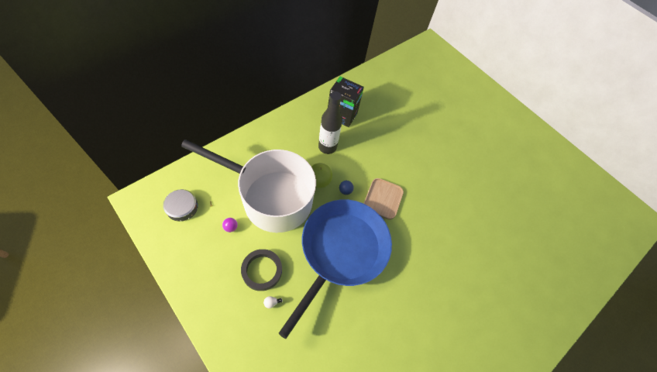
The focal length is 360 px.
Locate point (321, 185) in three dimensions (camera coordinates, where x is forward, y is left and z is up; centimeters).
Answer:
(104.3, 2.1, 0.1)

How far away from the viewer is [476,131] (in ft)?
4.081

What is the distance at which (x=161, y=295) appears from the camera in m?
1.760

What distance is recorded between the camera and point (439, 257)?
1013 millimetres

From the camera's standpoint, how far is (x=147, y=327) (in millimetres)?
1688

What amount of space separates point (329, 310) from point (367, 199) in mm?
334

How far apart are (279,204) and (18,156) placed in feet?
6.191

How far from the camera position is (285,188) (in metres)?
1.066

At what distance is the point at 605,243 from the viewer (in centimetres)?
108.3

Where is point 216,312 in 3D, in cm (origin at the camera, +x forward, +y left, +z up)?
(89.0, 27.3, -30.9)

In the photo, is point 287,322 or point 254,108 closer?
point 287,322

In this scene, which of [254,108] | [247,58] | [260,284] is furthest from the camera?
[254,108]

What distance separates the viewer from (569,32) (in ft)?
3.569

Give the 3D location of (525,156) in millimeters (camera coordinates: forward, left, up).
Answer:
(1213, -655, 99)

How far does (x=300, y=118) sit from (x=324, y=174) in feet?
0.867

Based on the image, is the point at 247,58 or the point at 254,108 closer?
the point at 247,58

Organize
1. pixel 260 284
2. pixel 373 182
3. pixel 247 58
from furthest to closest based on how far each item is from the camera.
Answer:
pixel 247 58 > pixel 373 182 > pixel 260 284

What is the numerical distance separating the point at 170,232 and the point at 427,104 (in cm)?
92.4

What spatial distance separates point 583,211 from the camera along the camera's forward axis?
1.131 meters

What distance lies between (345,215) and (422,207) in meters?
0.234

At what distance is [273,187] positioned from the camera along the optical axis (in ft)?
3.489

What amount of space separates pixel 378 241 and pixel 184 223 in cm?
53.4

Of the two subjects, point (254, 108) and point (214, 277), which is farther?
point (254, 108)
